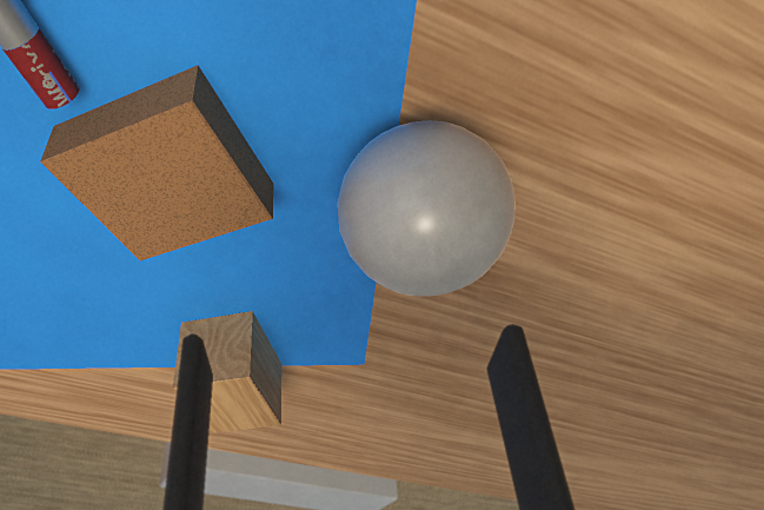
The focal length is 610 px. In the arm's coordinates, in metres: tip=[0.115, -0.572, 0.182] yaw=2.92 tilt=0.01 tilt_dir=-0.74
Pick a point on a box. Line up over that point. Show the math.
Box: pixel (163, 166)
Spot straight below the gripper: (327, 21)
Error right in the picture ≈ -0.062 m
Error up in the picture ≈ -0.043 m
Picture right, in the arm's axes = (cos(yaw), sin(yaw)) = (cos(2.92), sin(2.92)) = (-0.976, 0.220)
Picture up, in the arm's axes = (-sin(yaw), cos(yaw)) = (-0.220, -0.976)
Move = error right · picture right + error up · picture up = -0.062 · (-0.976, 0.220) + (-0.043) · (-0.220, -0.976) = (0.070, 0.028) m
Goal = tip + move = (0.115, -0.572) + (0.070, 0.028) = (0.185, -0.544) m
Distance to move = √(0.070² + 0.028²) = 0.075 m
Lined up before the move (within 0.02 m)? 0.075 ≥ 0.02, so no
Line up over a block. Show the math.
Block: pixel (238, 371)
Spot straight below the gripper: (327, 21)
Error right in the picture ≈ -0.046 m
Error up in the picture ≈ -0.171 m
Picture right, in the arm's axes = (cos(yaw), sin(yaw)) = (cos(2.92), sin(2.92)) = (-0.976, 0.220)
Picture up, in the arm's axes = (-sin(yaw), cos(yaw)) = (-0.220, -0.976)
Move = error right · picture right + error up · picture up = -0.046 · (-0.976, 0.220) + (-0.171) · (-0.220, -0.976) = (0.083, 0.157) m
Goal = tip + move = (0.115, -0.572) + (0.083, 0.157) = (0.198, -0.415) m
Distance to move = √(0.083² + 0.157²) = 0.178 m
Lined up before the move (within 0.02 m)? 0.178 ≥ 0.02, so no
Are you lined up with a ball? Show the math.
Ball: pixel (426, 209)
Spot straight below the gripper: (327, 21)
Error right in the picture ≈ 0.032 m
Error up in the picture ≈ -0.036 m
Picture right, in the arm's axes = (cos(yaw), sin(yaw)) = (cos(2.92), sin(2.92)) = (-0.976, 0.220)
Picture up, in the arm's axes = (-sin(yaw), cos(yaw)) = (-0.220, -0.976)
Move = error right · picture right + error up · picture up = 0.032 · (-0.976, 0.220) + (-0.036) · (-0.220, -0.976) = (-0.023, 0.042) m
Goal = tip + move = (0.115, -0.572) + (-0.023, 0.042) = (0.092, -0.530) m
Distance to move = √((-0.023)² + 0.042²) = 0.048 m
Lined up (within 0.02 m)? 0.048 ≥ 0.02, so no
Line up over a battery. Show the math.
Battery: pixel (27, 50)
Spot straight below the gripper: (327, 21)
Error right in the picture ≈ -0.101 m
Error up in the picture ≈ 0.001 m
Picture right, in the arm's axes = (cos(yaw), sin(yaw)) = (cos(2.92), sin(2.92)) = (-0.976, 0.220)
Picture up, in the arm's axes = (-sin(yaw), cos(yaw)) = (-0.220, -0.976)
Move = error right · picture right + error up · picture up = -0.101 · (-0.976, 0.220) + 0.001 · (-0.220, -0.976) = (0.098, -0.023) m
Goal = tip + move = (0.115, -0.572) + (0.098, -0.023) = (0.213, -0.595) m
Distance to move = √(0.098² + (-0.023)²) = 0.101 m
Lined up before the move (within 0.02 m)? 0.101 ≥ 0.02, so no
